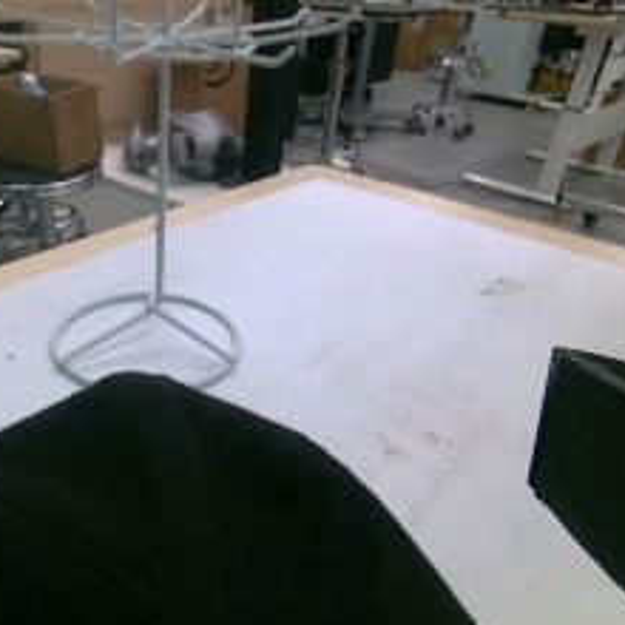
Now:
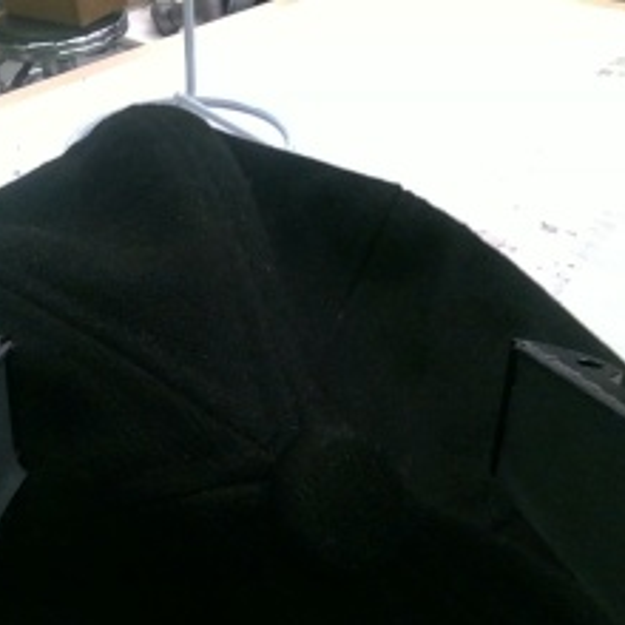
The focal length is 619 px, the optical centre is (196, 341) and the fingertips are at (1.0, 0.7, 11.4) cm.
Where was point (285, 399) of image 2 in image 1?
[215, 623]
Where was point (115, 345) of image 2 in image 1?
[116, 582]
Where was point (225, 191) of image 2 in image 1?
[184, 467]
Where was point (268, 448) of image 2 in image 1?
out of view
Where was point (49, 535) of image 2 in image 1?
out of view
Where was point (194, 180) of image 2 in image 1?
[164, 458]
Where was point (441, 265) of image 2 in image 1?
[330, 501]
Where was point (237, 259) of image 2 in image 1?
[190, 524]
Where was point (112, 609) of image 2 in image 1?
out of view
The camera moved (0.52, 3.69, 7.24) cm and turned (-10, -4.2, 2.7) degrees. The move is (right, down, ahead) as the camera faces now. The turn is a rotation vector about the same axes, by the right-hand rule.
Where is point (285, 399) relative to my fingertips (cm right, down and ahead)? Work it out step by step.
Match in image 1: (215, 623)
Lens distortion: small
Without the rotation = (215, 623) rotated by (10, 4.2, -2.7) degrees = (268, 500)
Disparity in y = 500 - 399 = 101 px
Pixels from centre = 500 - 341 = 159 px
Depth = (focal length * move down - pixels from centre * move ahead) / disparity = (619 * 3.69 - 159 * 7.24) / 101 = (2284.11 - 1151.16) / 101 = 1132.95 / 101 = 11.2 cm
Right of the camera = (x - centre x) * depth / focal length = (285 - 196) * 11.2 / 619 = 1.6 cm
Down from the camera = (y - centre y) * depth / focal length = (399 - 341) * 11.2 / 619 = 1.0 cm
Offset = (right, down, depth) - fingertips = (1.6, 1.0, 11.2) - (1.0, 0.7, 11.4) = (0.6, 0.3, -0.2) cm
If I closed now, would that point be between the fingertips? yes
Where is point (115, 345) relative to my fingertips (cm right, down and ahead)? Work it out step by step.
Match in image 1: (116, 582)
Lens distortion: small
Without the rotation = (116, 582) rotated by (10, 4.2, -2.7) degrees = (173, 466)
Disparity in y = 466 - 345 = 121 px
Pixels from centre = 466 - 341 = 125 px
Depth = (focal length * move down - pixels from centre * move ahead) / disparity = (619 * 3.69 - 125 * 7.24) / 121 = (2284.11 - 905) / 121 = 1379.11 / 121 = 11.4 cm
Right of the camera = (x - centre x) * depth / focal length = (115 - 196) * 11.4 / 619 = -1.5 cm
Down from the camera = (y - centre y) * depth / focal length = (345 - 341) * 11.4 / 619 = 0.1 cm
Offset = (right, down, depth) - fingertips = (-1.5, 0.1, 11.4) - (1.0, 0.7, 11.4) = (-2.5, -0.6, 0.0) cm
If I closed now, would that point be between the fingertips? maybe
